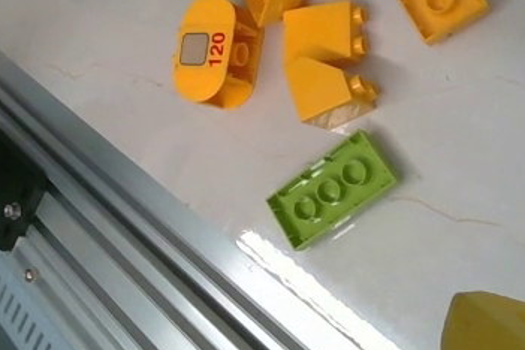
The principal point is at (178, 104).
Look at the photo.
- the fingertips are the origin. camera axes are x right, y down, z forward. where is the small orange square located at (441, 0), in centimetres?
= (12.4, -8.3, 18.4)
